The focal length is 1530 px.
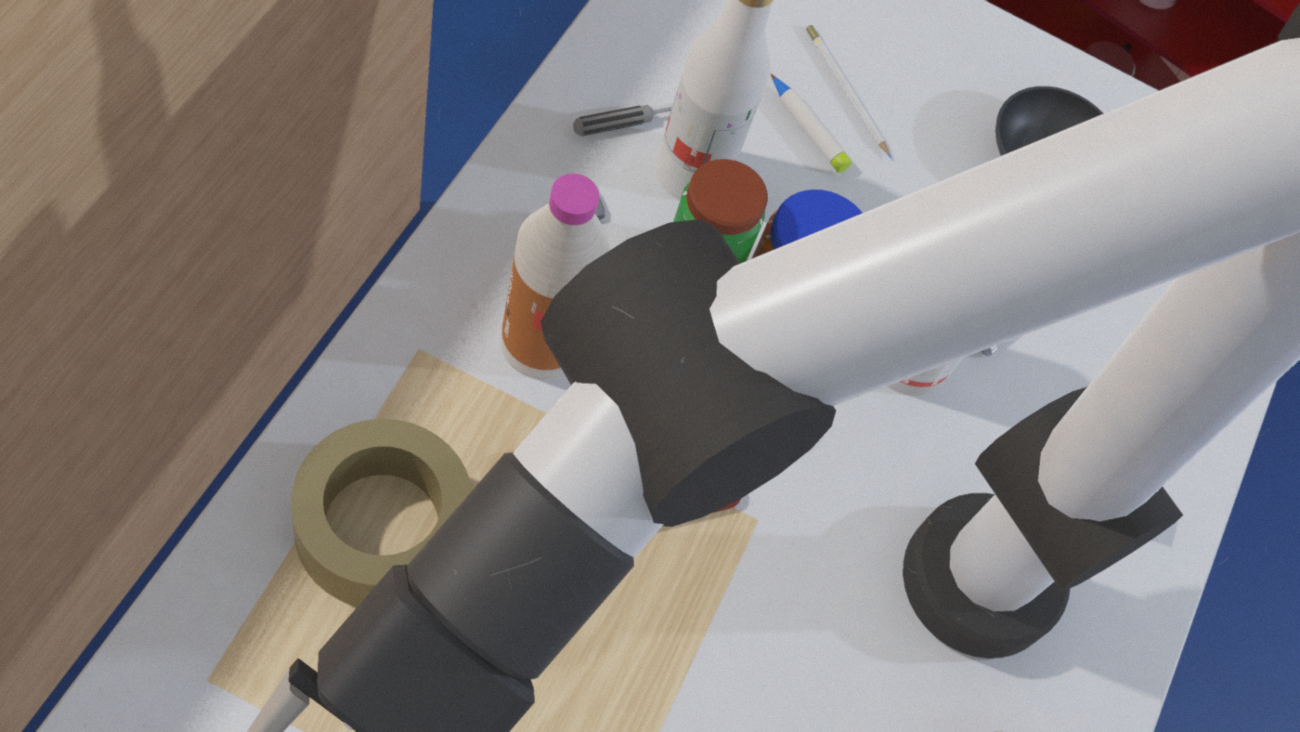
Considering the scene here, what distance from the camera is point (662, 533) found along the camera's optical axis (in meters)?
1.065

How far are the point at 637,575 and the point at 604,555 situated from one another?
455 millimetres

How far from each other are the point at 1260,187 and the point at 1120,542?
39.8 cm

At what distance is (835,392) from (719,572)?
486mm

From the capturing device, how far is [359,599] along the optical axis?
3.252 feet

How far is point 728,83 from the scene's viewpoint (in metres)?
1.069

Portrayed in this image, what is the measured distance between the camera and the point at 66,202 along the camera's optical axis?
3.955 ft

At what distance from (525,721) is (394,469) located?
0.628ft

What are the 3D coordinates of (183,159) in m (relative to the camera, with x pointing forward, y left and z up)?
(1.359, 0.414, 0.183)

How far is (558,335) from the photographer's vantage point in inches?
24.30

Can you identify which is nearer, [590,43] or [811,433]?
[811,433]

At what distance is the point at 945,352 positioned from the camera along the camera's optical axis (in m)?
0.578

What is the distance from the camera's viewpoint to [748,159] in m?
1.225

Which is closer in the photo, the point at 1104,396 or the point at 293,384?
the point at 1104,396

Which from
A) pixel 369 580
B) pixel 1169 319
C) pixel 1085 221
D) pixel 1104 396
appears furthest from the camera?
pixel 369 580

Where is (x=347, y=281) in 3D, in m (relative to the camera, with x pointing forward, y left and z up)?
(1.990, 0.393, 0.110)

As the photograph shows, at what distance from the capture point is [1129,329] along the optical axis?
3.976 feet

